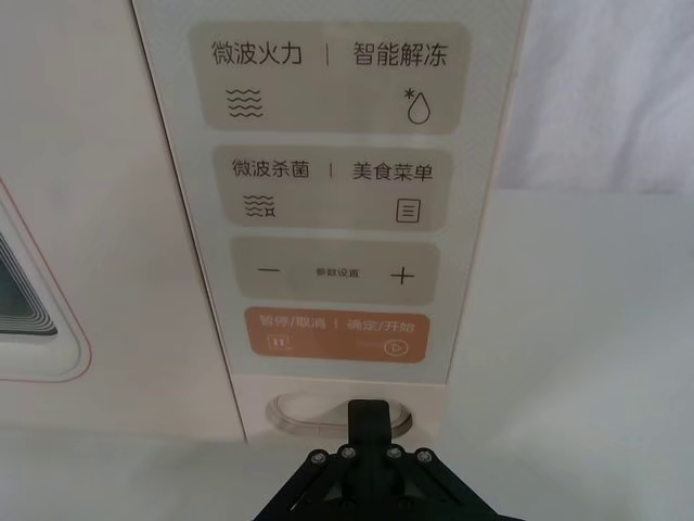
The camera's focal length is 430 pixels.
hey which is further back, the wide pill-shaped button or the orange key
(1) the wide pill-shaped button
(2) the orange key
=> (1) the wide pill-shaped button
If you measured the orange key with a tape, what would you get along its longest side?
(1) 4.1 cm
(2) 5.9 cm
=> (2) 5.9 cm
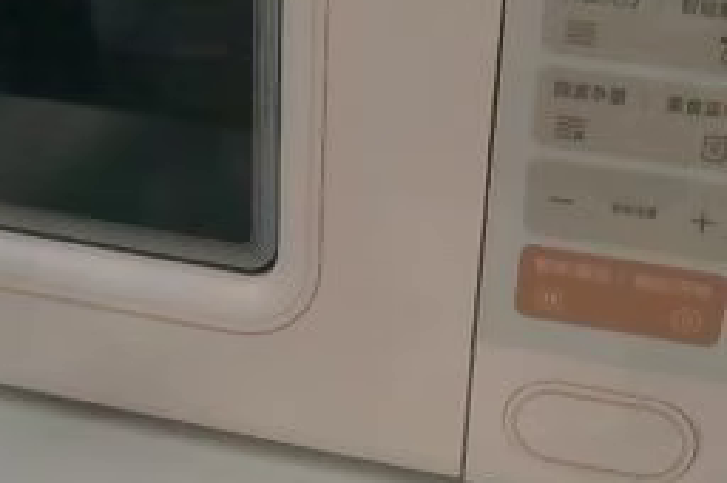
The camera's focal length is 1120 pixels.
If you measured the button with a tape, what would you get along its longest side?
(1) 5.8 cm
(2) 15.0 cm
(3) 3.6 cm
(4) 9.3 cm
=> (1) 5.8 cm
